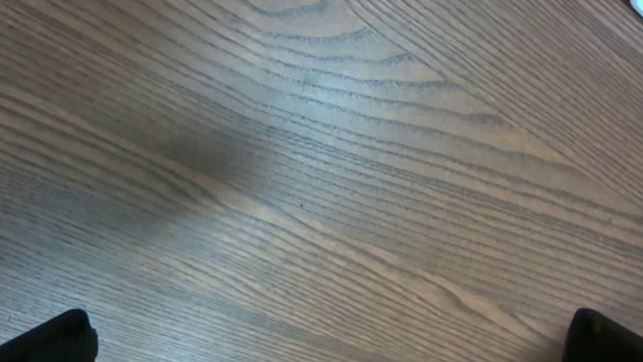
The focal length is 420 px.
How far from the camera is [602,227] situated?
34.7 centimetres

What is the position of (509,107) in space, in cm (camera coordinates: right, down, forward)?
(13.0, -5.1, 29.5)

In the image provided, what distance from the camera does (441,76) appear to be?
0.900 ft

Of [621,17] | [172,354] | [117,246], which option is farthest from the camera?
[621,17]

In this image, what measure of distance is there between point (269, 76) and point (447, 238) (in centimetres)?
17.0

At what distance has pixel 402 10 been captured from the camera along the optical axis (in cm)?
25.7

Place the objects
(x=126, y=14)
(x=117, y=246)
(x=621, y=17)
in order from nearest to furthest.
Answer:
(x=126, y=14) < (x=117, y=246) < (x=621, y=17)

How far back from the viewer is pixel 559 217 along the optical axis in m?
0.331

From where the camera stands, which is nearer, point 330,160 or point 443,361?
point 330,160

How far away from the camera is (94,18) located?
210 mm

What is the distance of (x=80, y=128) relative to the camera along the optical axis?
21.9 cm

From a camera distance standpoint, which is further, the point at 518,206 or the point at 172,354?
the point at 518,206

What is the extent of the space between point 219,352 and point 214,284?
0.050 metres

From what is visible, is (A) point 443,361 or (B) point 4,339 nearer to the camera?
(B) point 4,339

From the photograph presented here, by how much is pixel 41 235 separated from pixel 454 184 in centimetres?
26.0

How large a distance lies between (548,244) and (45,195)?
351 mm

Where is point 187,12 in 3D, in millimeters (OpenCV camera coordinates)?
(-72, -91, 222)

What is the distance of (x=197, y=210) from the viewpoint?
24.8 centimetres

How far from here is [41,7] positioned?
0.664 feet

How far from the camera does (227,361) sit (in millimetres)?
277

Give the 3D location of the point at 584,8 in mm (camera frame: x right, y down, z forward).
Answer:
(180, -118, 294)

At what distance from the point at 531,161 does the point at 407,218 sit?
10.4 cm

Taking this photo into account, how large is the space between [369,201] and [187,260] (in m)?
0.122
